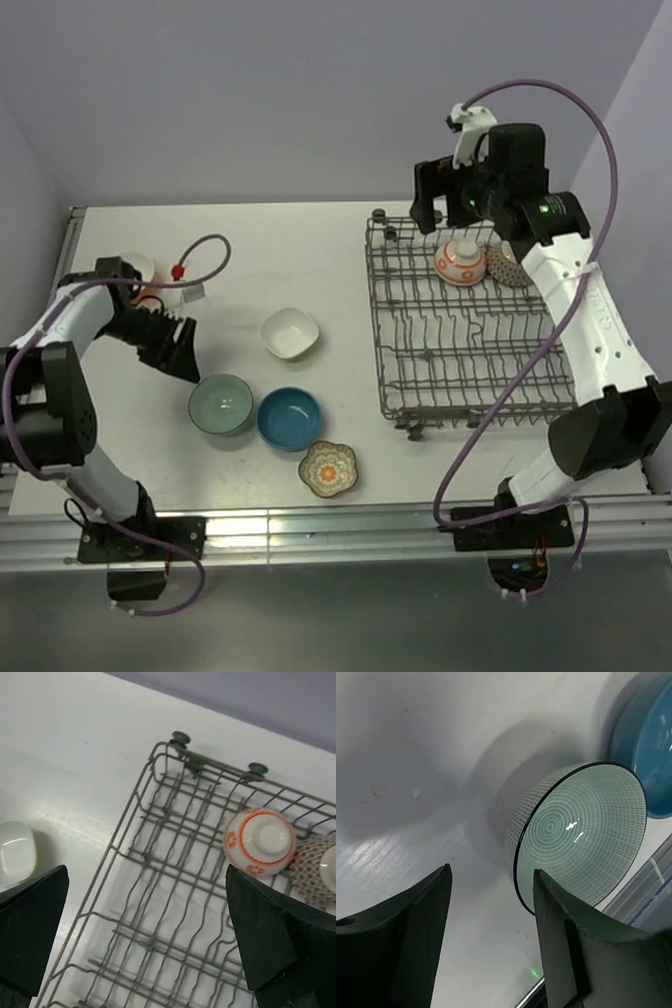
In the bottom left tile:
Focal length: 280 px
the dish rack at pixel (178, 882) approach depth from the gripper tips: 6.0 inches
the dish rack at pixel (178, 882) left-right relation to gripper: right
